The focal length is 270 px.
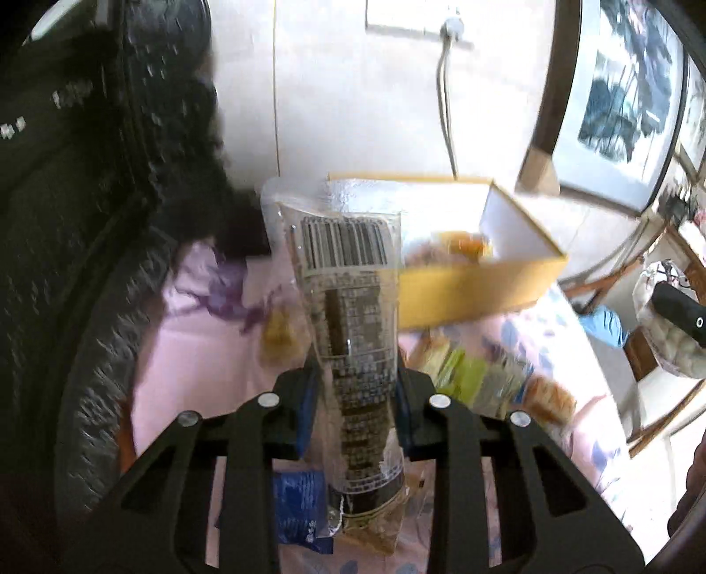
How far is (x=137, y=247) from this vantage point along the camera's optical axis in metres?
0.290

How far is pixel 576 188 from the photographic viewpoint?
1.384 feet

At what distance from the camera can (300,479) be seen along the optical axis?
199 mm

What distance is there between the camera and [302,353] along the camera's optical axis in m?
0.292

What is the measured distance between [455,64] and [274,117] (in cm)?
29.2

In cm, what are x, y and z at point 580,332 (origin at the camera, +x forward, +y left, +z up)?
(34.7, -40.1, -8.6)

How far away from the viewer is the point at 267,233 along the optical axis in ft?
1.376

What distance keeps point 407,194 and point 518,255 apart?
0.223 meters

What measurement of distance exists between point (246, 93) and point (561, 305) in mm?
632

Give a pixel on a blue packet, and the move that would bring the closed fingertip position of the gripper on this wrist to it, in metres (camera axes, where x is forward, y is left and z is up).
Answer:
[295,507], offset (0.051, 0.051, -0.169)

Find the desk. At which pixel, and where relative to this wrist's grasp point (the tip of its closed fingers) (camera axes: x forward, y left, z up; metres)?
(190, 353), offset (0.166, 0.207, -0.055)

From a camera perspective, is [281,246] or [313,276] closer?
[313,276]

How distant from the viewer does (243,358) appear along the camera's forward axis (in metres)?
0.302

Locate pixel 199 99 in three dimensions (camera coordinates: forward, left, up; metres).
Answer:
(0.243, 0.191, 0.230)

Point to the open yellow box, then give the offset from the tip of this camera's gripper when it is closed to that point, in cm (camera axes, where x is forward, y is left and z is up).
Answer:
(485, 287), offset (17.4, -16.4, 3.0)

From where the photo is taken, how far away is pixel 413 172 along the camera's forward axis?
43.2 centimetres

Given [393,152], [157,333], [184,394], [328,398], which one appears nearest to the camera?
[328,398]

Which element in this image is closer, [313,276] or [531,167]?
[313,276]

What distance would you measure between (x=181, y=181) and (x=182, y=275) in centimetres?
15.3

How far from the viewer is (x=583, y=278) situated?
70.6cm
